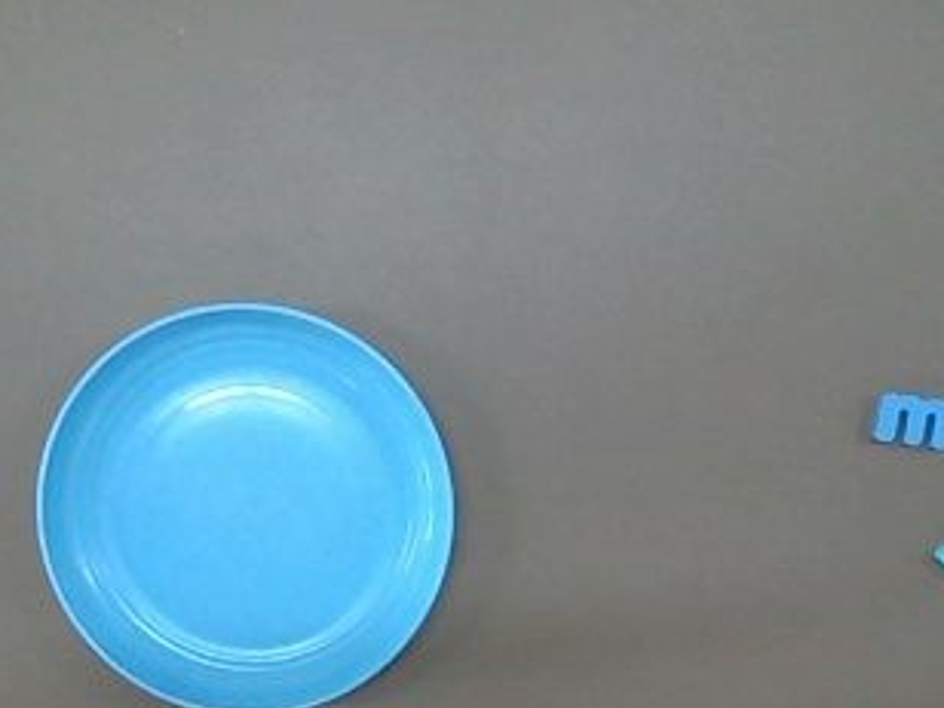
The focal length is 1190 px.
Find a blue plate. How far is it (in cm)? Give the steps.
Pixel: (246, 491)
Opposite edges: (41, 510), (452, 510)
Apparent span = 452 - 41 = 411 px
True span ~ 19.6 cm
Depth = focal length * true span / apparent span = 1190 * 19.6 / 411 = 56.7 cm
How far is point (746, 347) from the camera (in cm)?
57.7
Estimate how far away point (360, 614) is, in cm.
58.4
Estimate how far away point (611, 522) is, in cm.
58.9
